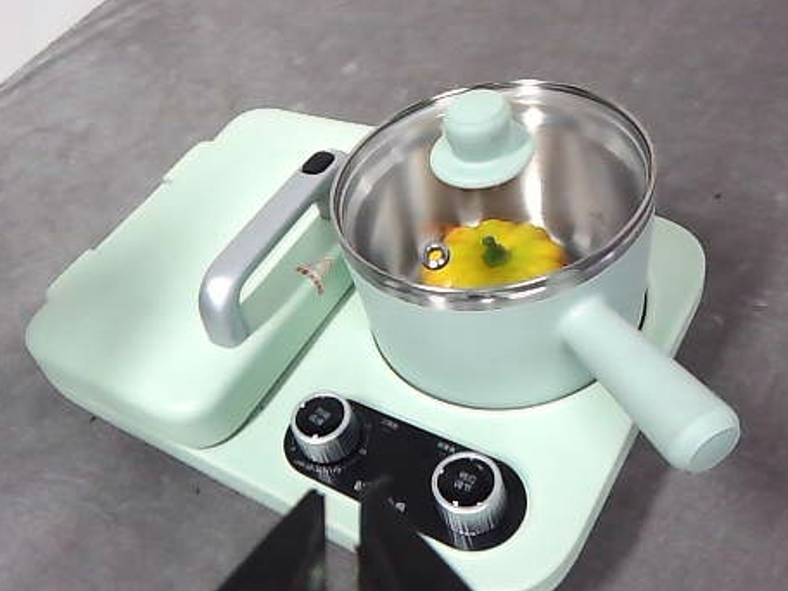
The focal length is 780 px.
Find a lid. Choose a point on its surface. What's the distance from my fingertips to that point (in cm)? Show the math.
Where the fingertips would meet: at (344, 514), depth: about 12.3 cm
Lid: at (550, 156), depth: about 40.3 cm
Ahead = object depth - fingertip depth = 40.3 - 12.3 = 28.0 cm
Right of the fingertips: about 10.8 cm
Down from the fingertips: about -11.8 cm
Total distance = sqrt(ahead^2 + right^2 + down^2) = sqrt(28.0^2 + 10.8^2 + (-11.8)^2) = 32.2 cm
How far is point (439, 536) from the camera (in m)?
0.37
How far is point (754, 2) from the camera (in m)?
0.66
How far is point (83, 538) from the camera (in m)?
0.48
